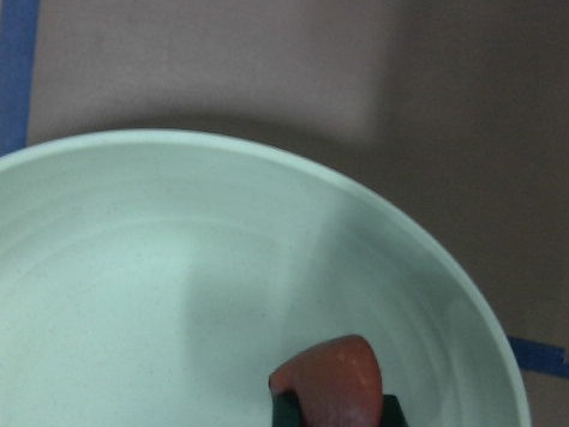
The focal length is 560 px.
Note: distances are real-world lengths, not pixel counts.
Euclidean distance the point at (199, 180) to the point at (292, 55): 4.3 centimetres
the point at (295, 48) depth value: 15.3 centimetres
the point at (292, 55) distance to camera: 15.4 centimetres
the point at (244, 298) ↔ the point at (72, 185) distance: 5.7 centimetres
